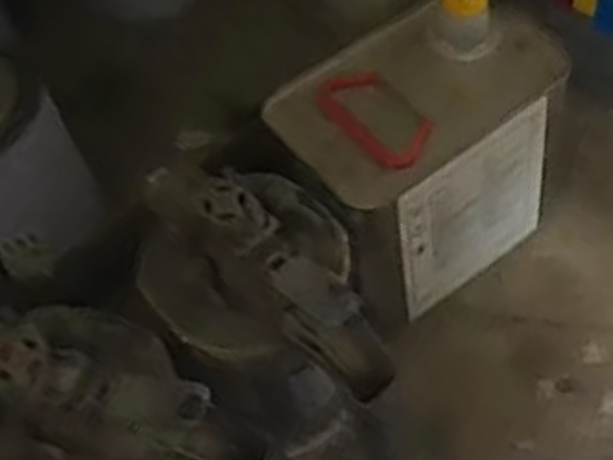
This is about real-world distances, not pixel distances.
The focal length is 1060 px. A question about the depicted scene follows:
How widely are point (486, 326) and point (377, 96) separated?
0.181m

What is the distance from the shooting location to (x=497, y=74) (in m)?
0.656

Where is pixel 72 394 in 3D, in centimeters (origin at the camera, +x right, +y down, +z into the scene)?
(-10.9, 7.8, 54.8)

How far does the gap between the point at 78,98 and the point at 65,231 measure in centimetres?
12.4

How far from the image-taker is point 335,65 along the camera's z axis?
0.674 metres

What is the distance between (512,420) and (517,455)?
2.4cm

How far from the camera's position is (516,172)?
677mm

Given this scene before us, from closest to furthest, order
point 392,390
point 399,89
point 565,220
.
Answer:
point 392,390, point 399,89, point 565,220

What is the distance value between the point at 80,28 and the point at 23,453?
1.141 ft

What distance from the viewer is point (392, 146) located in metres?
0.633

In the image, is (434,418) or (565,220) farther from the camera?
(565,220)

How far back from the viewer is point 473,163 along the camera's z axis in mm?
639

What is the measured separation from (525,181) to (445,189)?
0.083 meters

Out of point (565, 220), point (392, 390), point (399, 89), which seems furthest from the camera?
point (565, 220)

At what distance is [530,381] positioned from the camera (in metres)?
0.697

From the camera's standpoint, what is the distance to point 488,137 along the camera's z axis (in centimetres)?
63.4

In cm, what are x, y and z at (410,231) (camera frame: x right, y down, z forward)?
(6.4, 0.1, 64.4)

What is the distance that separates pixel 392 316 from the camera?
72.5 centimetres

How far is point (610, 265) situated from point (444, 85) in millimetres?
191

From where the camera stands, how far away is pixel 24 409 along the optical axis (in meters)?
0.546

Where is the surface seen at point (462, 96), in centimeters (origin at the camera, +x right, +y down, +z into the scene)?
(9.7, -8.3, 65.4)

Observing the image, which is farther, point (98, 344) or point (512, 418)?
point (512, 418)
